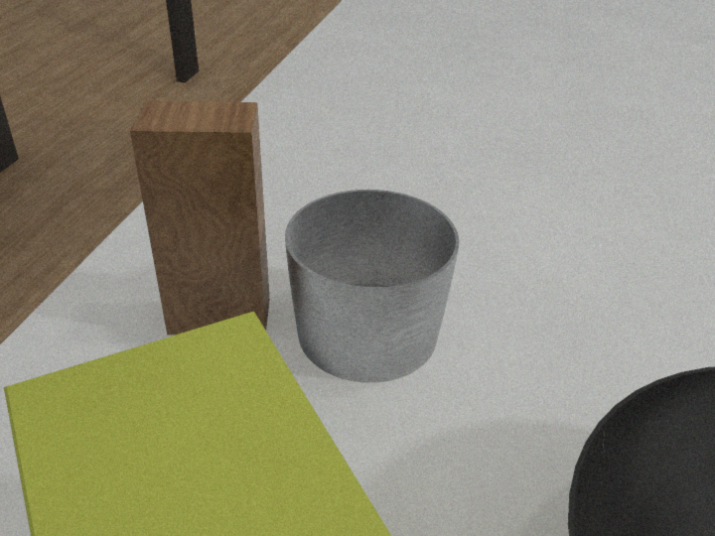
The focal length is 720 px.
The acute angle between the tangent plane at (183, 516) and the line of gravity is 90 degrees.
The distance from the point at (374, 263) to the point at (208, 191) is 9.7 centimetres.
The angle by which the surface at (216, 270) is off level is 90 degrees.
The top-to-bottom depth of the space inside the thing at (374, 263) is 5.0 centimetres.
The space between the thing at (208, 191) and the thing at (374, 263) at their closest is 1.0 centimetres.
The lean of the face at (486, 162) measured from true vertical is 90 degrees.
